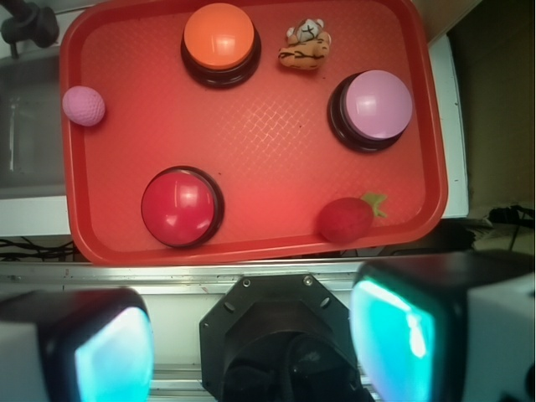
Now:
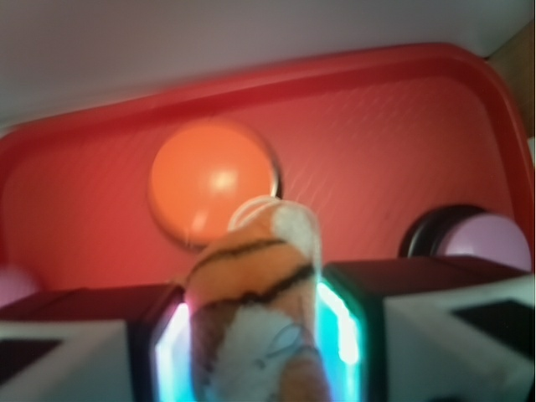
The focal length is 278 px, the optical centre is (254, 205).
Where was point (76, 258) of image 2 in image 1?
[126, 98]
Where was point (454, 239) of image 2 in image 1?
[354, 84]
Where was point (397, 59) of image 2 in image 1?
out of view
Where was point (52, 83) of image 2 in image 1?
out of view
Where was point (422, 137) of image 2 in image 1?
[349, 39]
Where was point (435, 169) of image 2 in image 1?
[356, 58]
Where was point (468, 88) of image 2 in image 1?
[385, 13]
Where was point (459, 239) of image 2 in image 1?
[357, 84]
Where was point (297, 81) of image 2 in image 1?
out of view
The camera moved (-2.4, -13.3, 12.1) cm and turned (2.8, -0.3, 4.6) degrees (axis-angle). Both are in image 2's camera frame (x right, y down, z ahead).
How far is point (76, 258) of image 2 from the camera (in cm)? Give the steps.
In image 1: (126, 98)
Lens distortion: too large to triangulate
Estimated depth: about 19.6 cm
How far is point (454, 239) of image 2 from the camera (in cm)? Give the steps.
In image 1: (354, 84)
Lens distortion: too large to triangulate
Estimated depth: about 15.2 cm
